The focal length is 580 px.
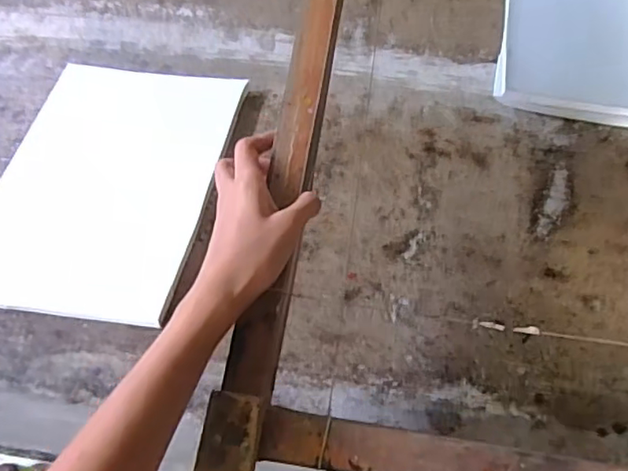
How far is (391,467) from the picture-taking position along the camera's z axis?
0.350 metres

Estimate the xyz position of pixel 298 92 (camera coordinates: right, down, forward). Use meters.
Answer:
(-0.010, -0.107, 0.421)

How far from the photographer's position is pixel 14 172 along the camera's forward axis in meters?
0.572

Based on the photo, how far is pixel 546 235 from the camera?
512mm

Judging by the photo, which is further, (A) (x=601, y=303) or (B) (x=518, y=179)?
(B) (x=518, y=179)

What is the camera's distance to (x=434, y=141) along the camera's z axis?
1.881 feet

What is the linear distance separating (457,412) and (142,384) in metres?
0.242

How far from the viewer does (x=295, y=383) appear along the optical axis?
1.526 ft

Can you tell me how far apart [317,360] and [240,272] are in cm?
15.2

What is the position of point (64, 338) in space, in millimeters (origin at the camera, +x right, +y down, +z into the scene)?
(-202, 82, 498)

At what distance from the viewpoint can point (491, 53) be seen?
0.623 metres

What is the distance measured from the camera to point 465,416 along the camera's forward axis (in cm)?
44.6

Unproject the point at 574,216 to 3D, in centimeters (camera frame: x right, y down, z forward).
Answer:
(24.1, -1.8, 51.9)

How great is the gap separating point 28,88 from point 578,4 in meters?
0.617

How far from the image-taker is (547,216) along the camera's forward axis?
0.521 metres

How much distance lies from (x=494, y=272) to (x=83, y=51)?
0.516 meters

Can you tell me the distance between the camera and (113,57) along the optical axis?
2.157 feet

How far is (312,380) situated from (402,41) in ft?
1.309

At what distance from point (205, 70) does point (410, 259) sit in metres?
0.323
